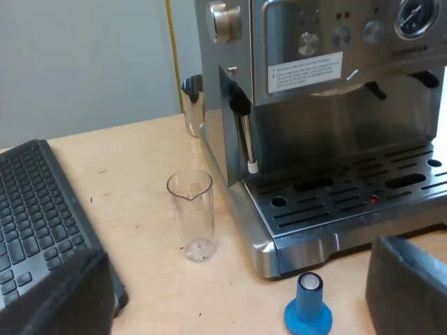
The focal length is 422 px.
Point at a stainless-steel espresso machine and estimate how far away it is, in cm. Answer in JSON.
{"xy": [329, 132], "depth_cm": 56.4}
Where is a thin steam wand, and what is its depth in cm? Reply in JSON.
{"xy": [247, 139], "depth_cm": 51.6}
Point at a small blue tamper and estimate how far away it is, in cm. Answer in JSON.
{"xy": [308, 310], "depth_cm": 41.7}
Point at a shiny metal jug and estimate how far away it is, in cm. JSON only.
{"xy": [192, 104], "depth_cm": 73.2}
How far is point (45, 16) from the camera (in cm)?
122.6
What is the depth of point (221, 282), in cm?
50.8
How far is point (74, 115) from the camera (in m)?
1.406
